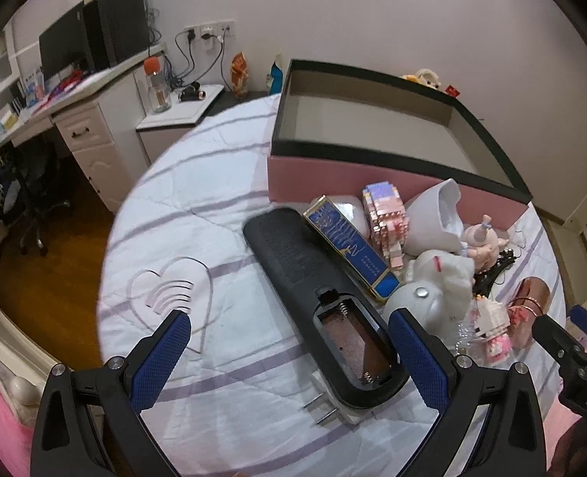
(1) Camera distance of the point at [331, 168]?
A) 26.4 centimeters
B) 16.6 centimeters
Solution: B
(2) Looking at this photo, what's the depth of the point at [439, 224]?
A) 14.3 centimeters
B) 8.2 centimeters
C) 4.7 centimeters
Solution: A
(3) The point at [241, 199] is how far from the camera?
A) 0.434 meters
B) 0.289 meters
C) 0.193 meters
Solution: C
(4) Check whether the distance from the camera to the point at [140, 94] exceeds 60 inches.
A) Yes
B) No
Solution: B
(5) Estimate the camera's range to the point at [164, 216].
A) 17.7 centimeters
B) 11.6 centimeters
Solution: A
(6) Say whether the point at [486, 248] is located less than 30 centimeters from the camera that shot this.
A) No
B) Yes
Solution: B
